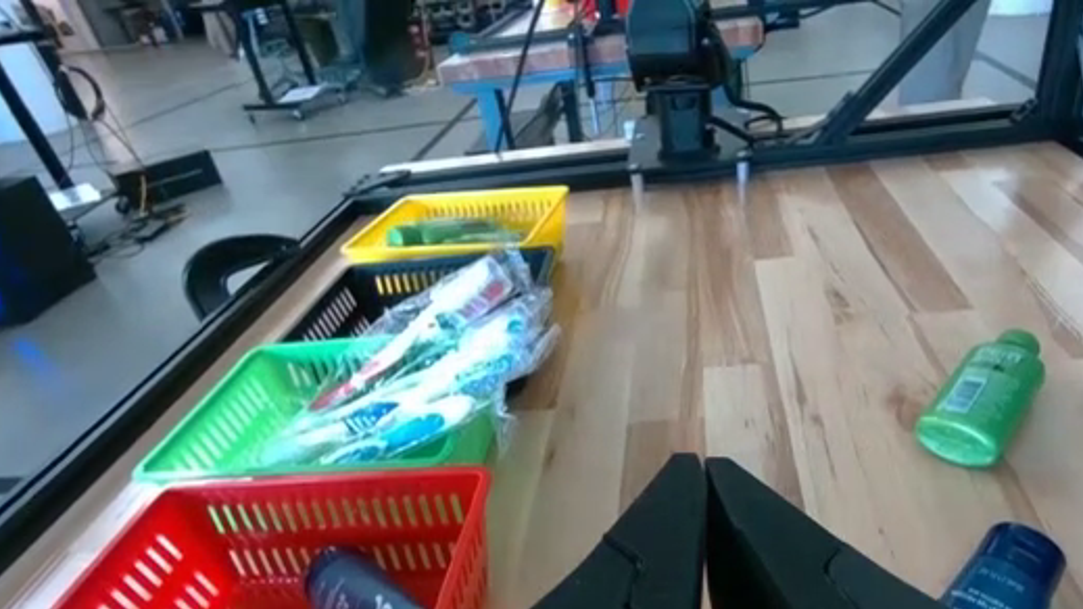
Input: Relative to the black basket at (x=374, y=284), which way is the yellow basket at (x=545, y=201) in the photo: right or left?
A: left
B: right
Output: B
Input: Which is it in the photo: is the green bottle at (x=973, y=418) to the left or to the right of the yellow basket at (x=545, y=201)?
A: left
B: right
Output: B
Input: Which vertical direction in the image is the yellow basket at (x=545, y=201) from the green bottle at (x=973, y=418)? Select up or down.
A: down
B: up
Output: B
